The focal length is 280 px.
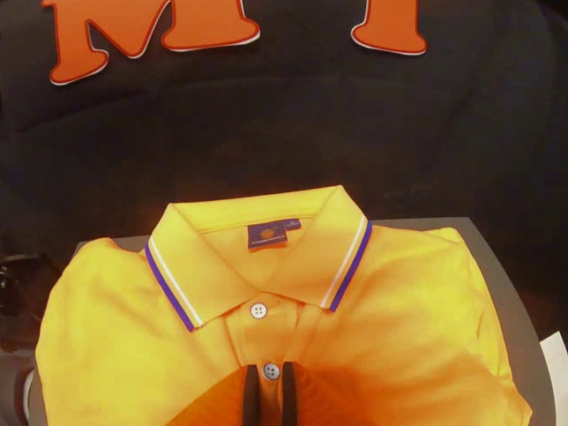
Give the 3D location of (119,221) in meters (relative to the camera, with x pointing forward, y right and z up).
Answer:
(0.618, -0.403, -0.011)

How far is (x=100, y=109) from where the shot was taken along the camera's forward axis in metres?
0.421

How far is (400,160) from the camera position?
59.9 cm

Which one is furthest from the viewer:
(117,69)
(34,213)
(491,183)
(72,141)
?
(491,183)

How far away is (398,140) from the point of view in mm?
564

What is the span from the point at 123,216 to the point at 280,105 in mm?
460

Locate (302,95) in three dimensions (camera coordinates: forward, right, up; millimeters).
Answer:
(481, 35, 250)

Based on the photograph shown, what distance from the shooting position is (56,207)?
548 millimetres

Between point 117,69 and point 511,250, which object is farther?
point 511,250

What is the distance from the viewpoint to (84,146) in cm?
46.4

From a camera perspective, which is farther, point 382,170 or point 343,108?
point 382,170

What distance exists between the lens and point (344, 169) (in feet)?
1.988

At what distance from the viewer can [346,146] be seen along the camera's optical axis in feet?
1.861

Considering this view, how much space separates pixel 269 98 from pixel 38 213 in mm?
664

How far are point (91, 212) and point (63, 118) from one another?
28.6 centimetres

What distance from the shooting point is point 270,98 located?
0.478 metres

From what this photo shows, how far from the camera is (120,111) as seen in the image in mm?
436

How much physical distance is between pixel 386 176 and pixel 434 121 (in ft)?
0.638

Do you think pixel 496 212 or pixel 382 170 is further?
pixel 496 212

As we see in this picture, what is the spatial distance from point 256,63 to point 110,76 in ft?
0.856

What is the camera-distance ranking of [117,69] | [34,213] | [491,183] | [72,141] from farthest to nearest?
[491,183] > [34,213] > [72,141] > [117,69]

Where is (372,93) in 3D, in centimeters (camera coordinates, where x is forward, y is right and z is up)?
(48.4, 17.0, 27.2)

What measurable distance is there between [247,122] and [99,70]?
12.37 inches
